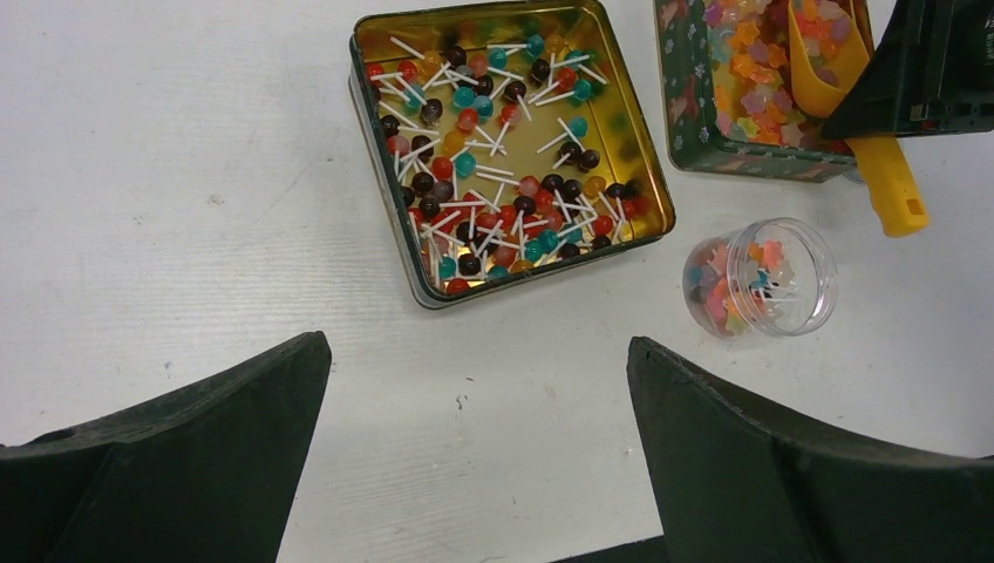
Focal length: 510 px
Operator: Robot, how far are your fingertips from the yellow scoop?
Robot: 36.7 centimeters
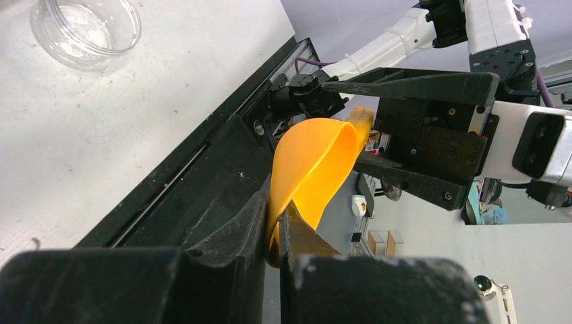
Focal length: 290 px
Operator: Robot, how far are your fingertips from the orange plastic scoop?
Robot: 3.9 centimeters
